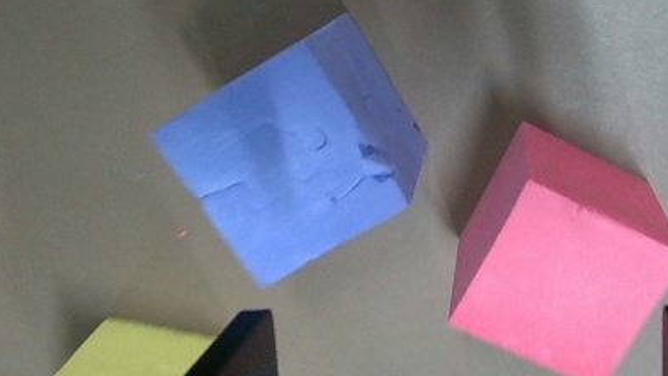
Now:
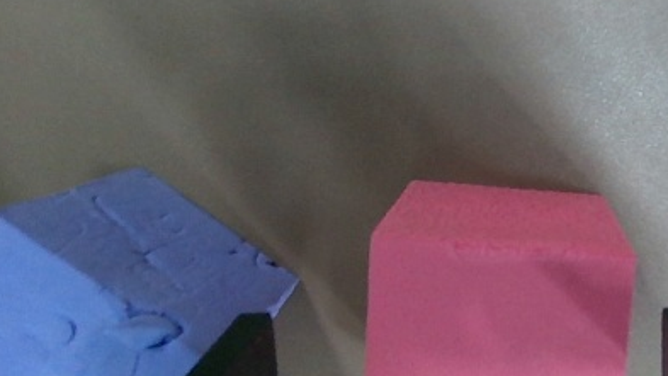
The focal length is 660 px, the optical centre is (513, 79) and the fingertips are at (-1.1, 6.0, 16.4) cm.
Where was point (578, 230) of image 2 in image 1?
[647, 217]
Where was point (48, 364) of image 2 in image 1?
[298, 157]
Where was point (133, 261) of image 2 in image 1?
[362, 104]
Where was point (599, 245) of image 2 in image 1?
[661, 235]
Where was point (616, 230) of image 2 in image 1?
out of view
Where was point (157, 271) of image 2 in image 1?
[373, 117]
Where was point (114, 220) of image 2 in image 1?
[350, 64]
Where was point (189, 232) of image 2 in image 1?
[380, 86]
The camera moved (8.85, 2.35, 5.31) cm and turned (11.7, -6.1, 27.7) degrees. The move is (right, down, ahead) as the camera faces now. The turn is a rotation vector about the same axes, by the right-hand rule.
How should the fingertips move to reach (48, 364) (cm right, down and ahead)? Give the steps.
In image 1: (298, 157)
Lens distortion: small
Corrected for the turn = (298, 157) rotated by (-11.7, 6.1, -27.7) degrees = (456, 370)
Parallax in x = 456 - 48 = 408 px
Pixels from centre = 456 - 513 = -57 px
Depth = (focal length · move right - pixels from centre · move ahead) / parallax = (660 · 8.85 - (-57) · 5.31) / 408 = (5841 - (-302.67)) / 408 = 6143.67 / 408 = 15.1 cm
Right of the camera ≈ -10.8 cm
Down from the camera ≈ 6.6 cm
From the fingertips = (right, down, depth) - fingertips = (-10.8, 6.6, 15.1) - (-1.1, 6.0, 16.4) = (-9.7, 0.6, -1.3) cm
If I closed now, would that point be between the fingertips? no
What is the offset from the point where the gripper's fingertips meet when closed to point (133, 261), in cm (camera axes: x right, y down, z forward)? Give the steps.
In image 1: (362, 104)
Lens distortion: small
Corrected for the turn = (362, 104) rotated by (-11.7, 6.1, -27.7) degrees = (490, 288)
Parallax in x = 490 - 133 = 357 px
Pixels from centre = 490 - 513 = -23 px
Depth = (focal length · move right - pixels from centre · move ahead) / parallax = (660 · 8.85 - (-23) · 5.31) / 357 = (5841 - (-122.13)) / 357 = 5963.13 / 357 = 16.7 cm
Right of the camera = (x - centre x) · depth / focal length = (133 - 513) · 16.7 / 660 = -9.6 cm
Down from the camera = (y - centre y) · depth / focal length = (261 - 79) · 16.7 / 660 = 4.6 cm
From the fingertips = (right, down, depth) - fingertips = (-9.6, 4.6, 16.7) - (-1.1, 6.0, 16.4) = (-8.5, -1.4, 0.3) cm
If I closed now, would that point be between the fingertips? no
